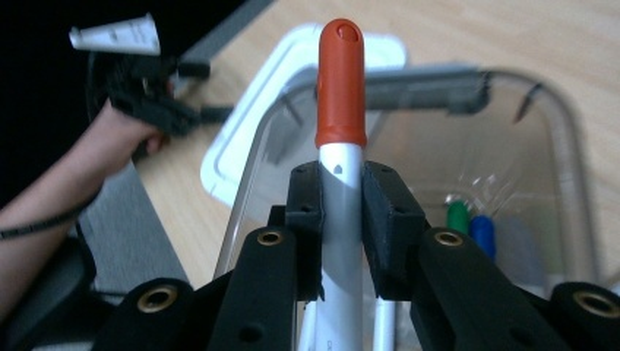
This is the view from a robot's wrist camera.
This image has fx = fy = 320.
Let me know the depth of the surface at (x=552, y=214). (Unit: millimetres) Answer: 237
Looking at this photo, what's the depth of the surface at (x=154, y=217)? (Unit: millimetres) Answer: 1244
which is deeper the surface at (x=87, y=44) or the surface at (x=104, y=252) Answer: surface at (x=104, y=252)
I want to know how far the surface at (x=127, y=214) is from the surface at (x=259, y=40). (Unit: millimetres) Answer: 1152
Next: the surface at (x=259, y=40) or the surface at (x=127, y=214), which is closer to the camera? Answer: surface at (x=259, y=40)
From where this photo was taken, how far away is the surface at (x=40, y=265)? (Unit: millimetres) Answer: 381
